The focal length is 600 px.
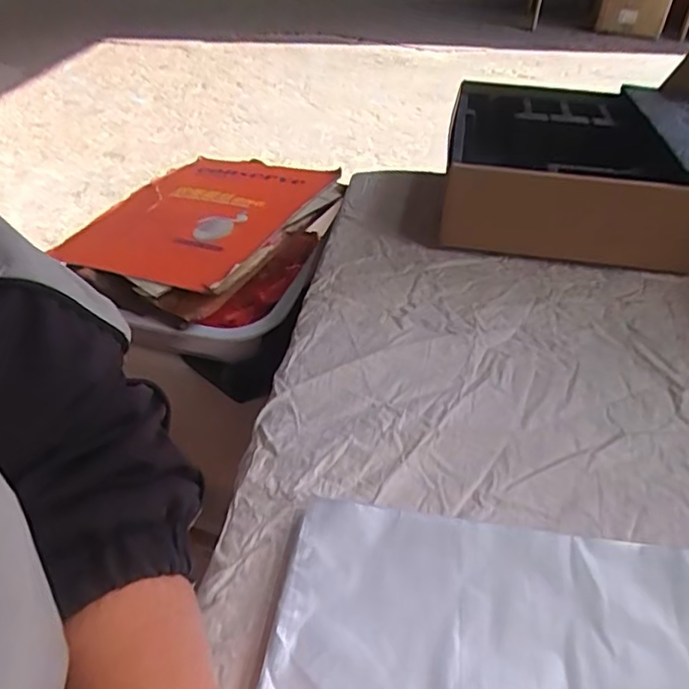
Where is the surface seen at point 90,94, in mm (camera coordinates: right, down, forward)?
(-1079, -1060, 2529)

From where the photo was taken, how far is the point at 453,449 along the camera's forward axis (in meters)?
0.416

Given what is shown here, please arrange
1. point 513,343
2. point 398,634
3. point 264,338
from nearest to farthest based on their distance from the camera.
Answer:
point 398,634, point 513,343, point 264,338

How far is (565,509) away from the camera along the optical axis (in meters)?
0.383

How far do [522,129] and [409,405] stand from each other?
1.604 feet

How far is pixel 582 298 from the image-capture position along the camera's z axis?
558 millimetres

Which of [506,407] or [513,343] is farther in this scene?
[513,343]

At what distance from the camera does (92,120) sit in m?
2.282

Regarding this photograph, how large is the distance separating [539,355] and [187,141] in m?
1.968

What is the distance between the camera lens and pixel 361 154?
2161 millimetres

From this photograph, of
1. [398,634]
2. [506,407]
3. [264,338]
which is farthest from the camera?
[264,338]

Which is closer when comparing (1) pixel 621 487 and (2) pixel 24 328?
(2) pixel 24 328

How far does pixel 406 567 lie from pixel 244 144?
213.6cm

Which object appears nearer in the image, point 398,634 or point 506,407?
point 398,634

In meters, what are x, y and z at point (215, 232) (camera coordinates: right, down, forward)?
(-0.151, -0.131, 0.693)

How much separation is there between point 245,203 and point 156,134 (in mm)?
1702

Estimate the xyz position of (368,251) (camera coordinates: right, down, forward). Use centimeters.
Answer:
(2.5, -9.7, 62.0)

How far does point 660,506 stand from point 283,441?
255mm

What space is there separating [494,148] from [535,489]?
59.3cm

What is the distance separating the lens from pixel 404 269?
1.932 feet

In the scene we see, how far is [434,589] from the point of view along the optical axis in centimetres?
33.2

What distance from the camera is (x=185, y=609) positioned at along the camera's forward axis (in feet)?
0.856

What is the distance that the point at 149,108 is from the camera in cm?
237.4
